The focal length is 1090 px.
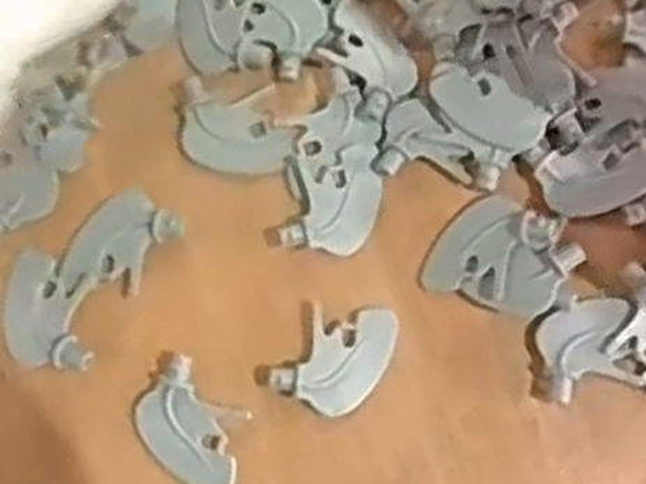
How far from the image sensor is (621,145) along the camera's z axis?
401mm

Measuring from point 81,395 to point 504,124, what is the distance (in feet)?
0.598

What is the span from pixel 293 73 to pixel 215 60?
3.0 cm

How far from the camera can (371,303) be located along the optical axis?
1.304 ft

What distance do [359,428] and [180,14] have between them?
0.171 m

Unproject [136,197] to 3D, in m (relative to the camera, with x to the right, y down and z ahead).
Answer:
(-0.069, -0.017, 0.404)

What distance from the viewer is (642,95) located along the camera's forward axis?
1.318ft

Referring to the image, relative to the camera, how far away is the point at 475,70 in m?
0.406

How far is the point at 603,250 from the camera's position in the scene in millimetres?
400

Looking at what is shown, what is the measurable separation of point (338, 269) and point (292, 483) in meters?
0.078

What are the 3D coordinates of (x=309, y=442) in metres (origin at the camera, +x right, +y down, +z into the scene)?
(-0.005, 0.071, 0.386)

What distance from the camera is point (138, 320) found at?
397 millimetres

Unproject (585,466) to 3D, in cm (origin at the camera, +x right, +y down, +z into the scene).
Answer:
(9.3, 8.0, 38.5)

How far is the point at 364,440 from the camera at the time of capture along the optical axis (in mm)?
386

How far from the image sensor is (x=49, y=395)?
39.3 cm

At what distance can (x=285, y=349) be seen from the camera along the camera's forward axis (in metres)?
0.394

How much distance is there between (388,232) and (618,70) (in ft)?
0.353

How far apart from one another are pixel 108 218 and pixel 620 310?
0.624 ft
